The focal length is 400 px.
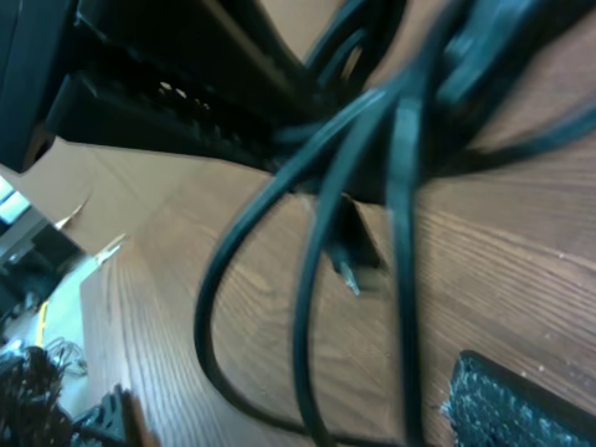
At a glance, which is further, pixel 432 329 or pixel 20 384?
pixel 432 329

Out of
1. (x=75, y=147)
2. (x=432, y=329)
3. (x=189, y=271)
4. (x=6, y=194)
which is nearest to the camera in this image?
(x=432, y=329)

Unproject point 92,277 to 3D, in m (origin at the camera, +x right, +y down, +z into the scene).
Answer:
(-0.404, 0.106, 0.754)

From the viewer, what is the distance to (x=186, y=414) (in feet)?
1.271

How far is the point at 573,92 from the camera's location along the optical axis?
0.419m

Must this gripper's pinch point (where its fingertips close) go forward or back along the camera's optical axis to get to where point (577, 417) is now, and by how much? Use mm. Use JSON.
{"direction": "back", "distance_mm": 26}

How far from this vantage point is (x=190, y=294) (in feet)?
1.740

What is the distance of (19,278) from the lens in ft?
9.631

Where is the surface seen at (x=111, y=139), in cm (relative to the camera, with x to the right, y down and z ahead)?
(-4.5, -2.0, 9.2)

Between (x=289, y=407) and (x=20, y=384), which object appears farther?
(x=289, y=407)

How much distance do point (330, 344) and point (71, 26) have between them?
32.6 centimetres

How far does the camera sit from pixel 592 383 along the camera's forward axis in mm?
247

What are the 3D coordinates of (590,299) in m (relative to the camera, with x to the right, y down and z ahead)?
(0.187, 0.049, 0.278)

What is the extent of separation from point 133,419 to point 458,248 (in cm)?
37.2

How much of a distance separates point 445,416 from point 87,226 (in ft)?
2.290

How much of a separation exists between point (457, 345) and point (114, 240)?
684mm

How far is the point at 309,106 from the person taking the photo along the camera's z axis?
104 mm

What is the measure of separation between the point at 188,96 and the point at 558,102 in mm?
437

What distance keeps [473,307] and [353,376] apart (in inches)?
4.17

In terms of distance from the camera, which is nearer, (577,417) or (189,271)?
(577,417)

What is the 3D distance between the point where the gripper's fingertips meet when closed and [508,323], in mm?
255

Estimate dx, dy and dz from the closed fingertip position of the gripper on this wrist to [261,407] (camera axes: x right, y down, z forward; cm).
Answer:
(-2.3, 12.6, 25.4)

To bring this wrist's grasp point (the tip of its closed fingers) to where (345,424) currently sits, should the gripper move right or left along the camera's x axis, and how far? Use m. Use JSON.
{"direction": "right", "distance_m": 0.044}

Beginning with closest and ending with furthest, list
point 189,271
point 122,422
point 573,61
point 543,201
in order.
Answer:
1. point 543,201
2. point 122,422
3. point 573,61
4. point 189,271

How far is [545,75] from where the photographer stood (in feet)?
1.507

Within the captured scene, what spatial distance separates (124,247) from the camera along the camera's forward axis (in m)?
0.772

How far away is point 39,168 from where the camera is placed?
664 millimetres
